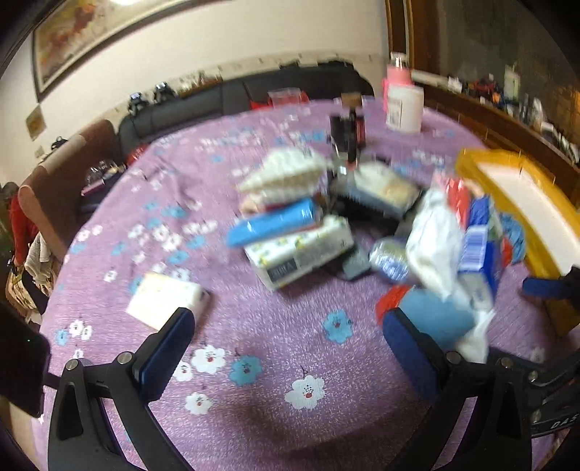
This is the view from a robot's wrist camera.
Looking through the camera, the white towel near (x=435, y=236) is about 11.9 cm away.
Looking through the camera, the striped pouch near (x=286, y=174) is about 14.8 cm away.
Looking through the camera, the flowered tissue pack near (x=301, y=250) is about 15.1 cm away.
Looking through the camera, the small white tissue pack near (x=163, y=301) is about 15.6 cm away.
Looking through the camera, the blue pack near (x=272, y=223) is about 16.6 cm away.
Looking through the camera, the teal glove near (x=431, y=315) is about 10.8 cm away.
